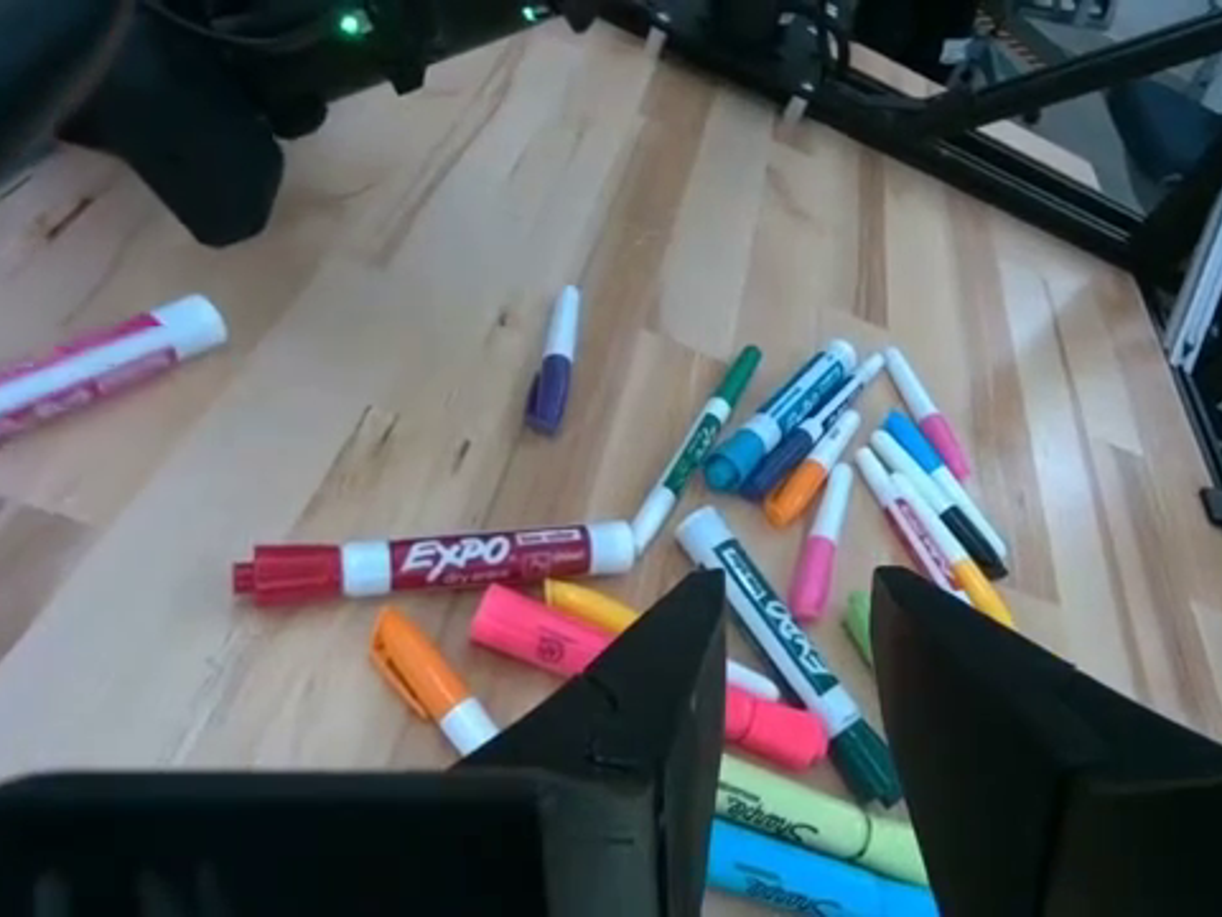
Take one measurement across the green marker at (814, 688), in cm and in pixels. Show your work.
Actual size ≈ 12.3 cm
Edges: (693, 512), (893, 804)
Apparent size = √((893 - 693)² + (804 - 512)²) = 354 px
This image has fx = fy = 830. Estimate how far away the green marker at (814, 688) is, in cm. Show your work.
Distance = focal length · actual size / apparent size = 830 · 12.3 / 354 = 28.8 cm
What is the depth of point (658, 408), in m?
0.36
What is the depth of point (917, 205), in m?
0.59
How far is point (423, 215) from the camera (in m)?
0.38
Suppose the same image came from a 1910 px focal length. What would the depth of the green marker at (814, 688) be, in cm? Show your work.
Distance = focal length · actual size / apparent size = 1910 · 12.3 / 354 = 66.4 cm
